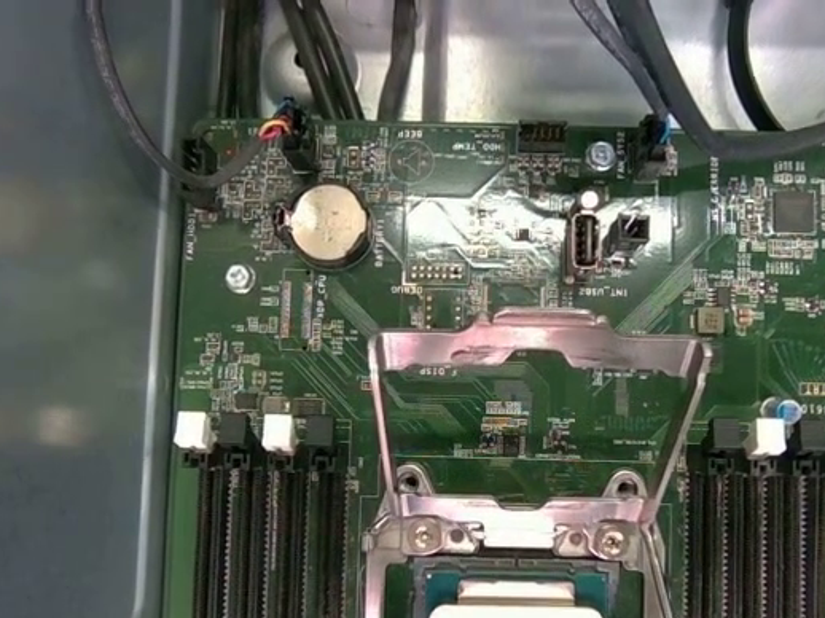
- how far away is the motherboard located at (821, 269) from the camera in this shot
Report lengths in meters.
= 0.166
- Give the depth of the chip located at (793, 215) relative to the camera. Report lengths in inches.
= 6.5
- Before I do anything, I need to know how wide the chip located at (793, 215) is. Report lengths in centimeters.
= 1.1
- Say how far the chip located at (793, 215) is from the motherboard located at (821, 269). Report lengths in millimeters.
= 16
